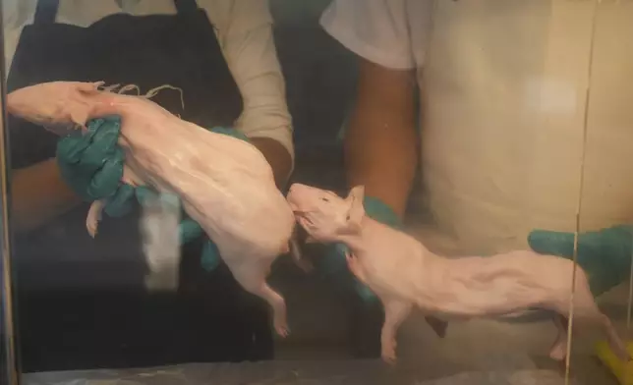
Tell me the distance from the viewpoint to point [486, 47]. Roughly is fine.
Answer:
Around 141cm
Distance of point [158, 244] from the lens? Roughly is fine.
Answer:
Around 139cm
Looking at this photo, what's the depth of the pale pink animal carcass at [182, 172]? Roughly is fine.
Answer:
Around 137cm
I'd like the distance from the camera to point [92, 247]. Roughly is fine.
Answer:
Around 139cm
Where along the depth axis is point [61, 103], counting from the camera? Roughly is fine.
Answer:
Around 136cm
